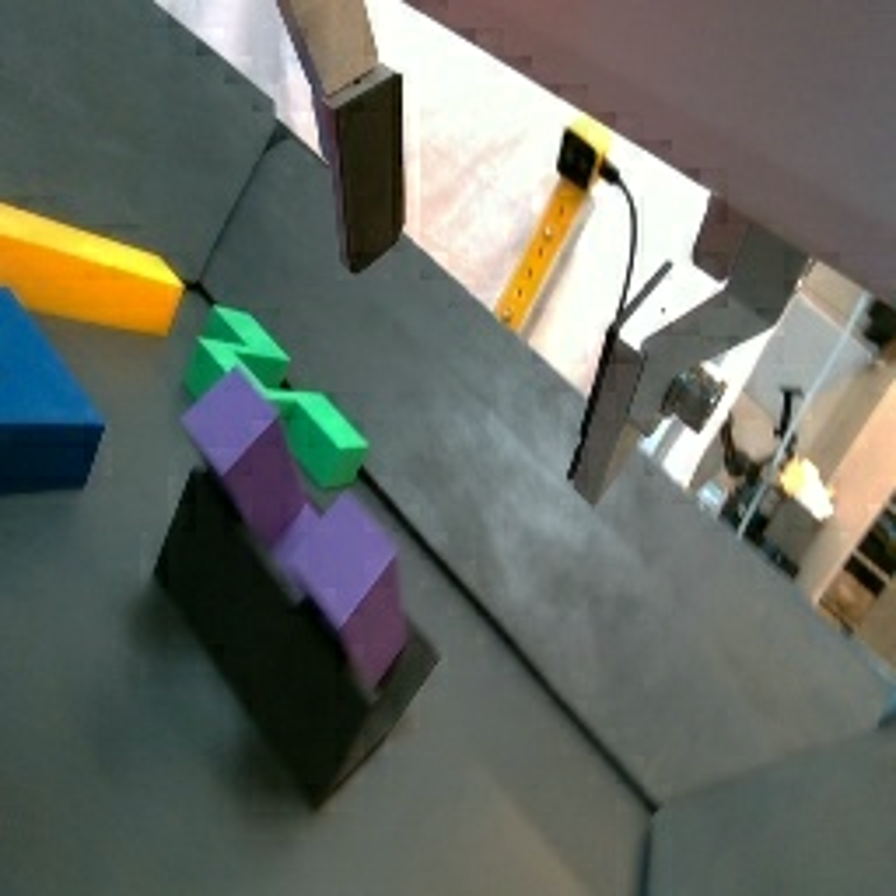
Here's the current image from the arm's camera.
Could you tell me whether the purple block at pixel x=239, y=435 would fit into a gap 58 mm wide? Write 1 for yes and 0 for no. 1
Can you estimate how long the purple block at pixel x=239, y=435 is in mm? approximately 66 mm
Find the distance between the purple block at pixel x=239, y=435 and the camera. [mm] approximately 227 mm
